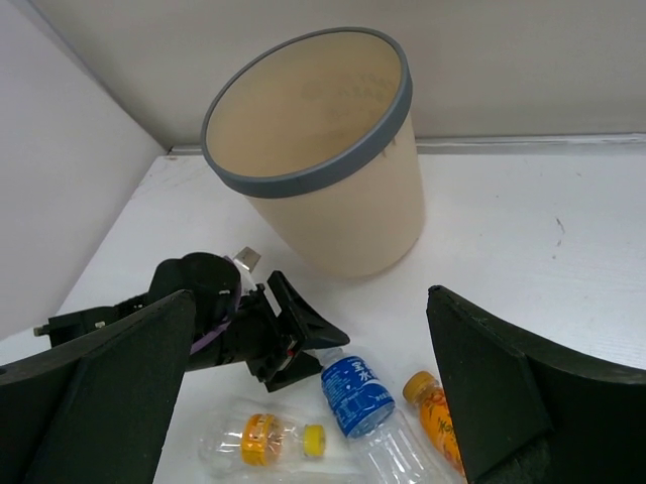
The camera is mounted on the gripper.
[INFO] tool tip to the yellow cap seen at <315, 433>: 36 cm.
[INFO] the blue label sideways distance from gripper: Right by 4 cm.
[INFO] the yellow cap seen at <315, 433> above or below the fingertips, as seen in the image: Below.
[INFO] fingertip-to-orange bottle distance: 33 cm.
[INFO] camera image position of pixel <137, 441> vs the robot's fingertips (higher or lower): Lower.
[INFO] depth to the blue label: 42 cm.
